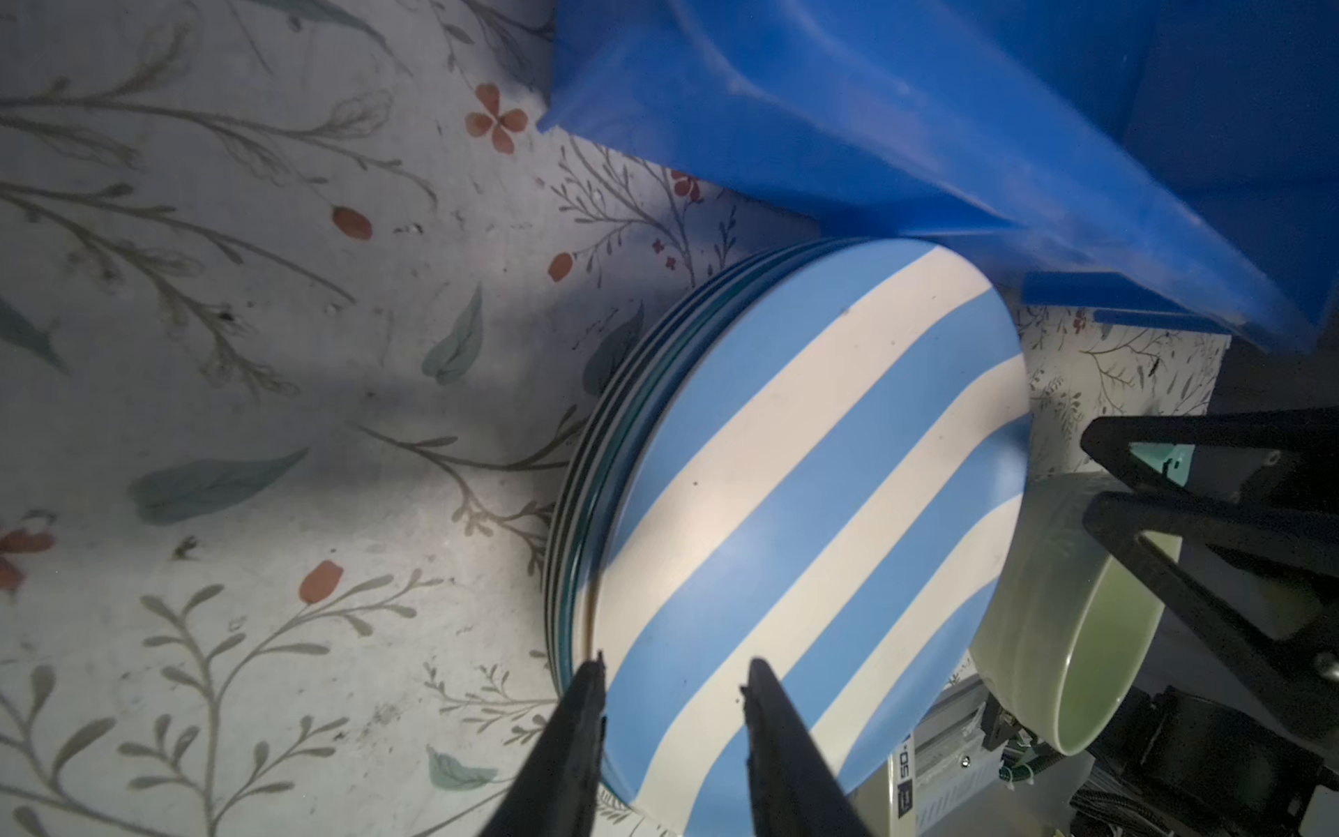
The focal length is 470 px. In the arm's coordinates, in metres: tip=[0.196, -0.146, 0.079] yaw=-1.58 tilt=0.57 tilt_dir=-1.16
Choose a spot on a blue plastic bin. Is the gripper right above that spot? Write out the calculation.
Blue plastic bin: pixel (1109, 144)
Spot straight below the gripper: (609, 612)
Gap right in the picture ≈ 0.069 m
Gap up in the picture ≈ 0.095 m
Picture right, in the arm's axes = (cos(yaw), sin(yaw)) = (cos(-1.58), sin(-1.58)) = (-0.009, -1.000)
Picture up, in the arm's axes = (-sin(yaw), cos(yaw)) = (1.000, -0.009)
Move = gap right × picture right + gap up × picture up = 0.069 × (-0.009, -1.000) + 0.095 × (1.000, -0.009) = (0.094, -0.070) m
Target = tip + move = (0.196, -0.146) + (0.094, -0.070) = (0.290, -0.216) m
Distance to move = √(0.094² + (-0.070)²) = 0.117 m
Lined up (within 0.02 m)? 0.117 ≥ 0.02, so no
